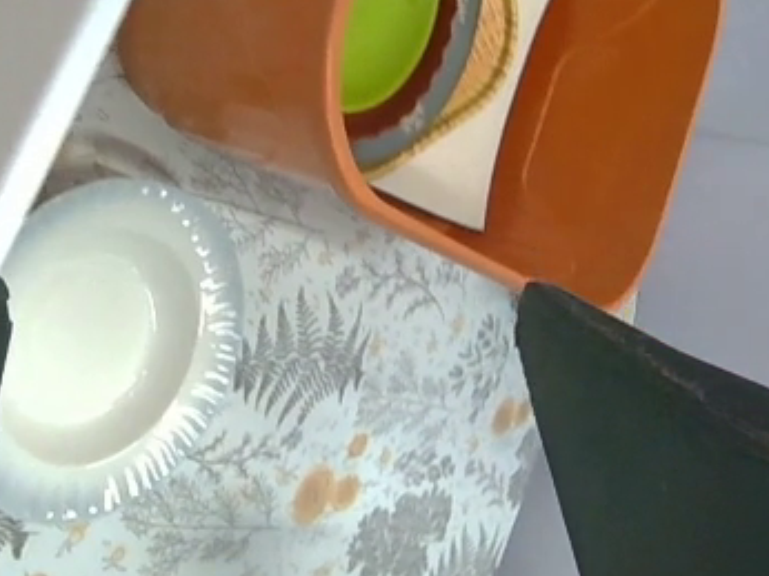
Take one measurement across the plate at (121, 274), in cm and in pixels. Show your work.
Actual size ≈ 17.7 cm
Opposite edges: (96, 514), (138, 183)
Size in pixels = sqrt((138 - 96)^2 + (514 - 183)^2) = 334 px
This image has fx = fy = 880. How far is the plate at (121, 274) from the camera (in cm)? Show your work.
Depth = focal length * actual size / size in pixels = 880 * 17.7 / 334 = 46.6 cm
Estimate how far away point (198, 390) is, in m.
0.500
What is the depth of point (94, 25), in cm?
24.8
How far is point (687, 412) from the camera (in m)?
0.090
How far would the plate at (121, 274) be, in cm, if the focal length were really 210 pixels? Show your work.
Depth = focal length * actual size / size in pixels = 210 * 17.7 / 334 = 11.1 cm
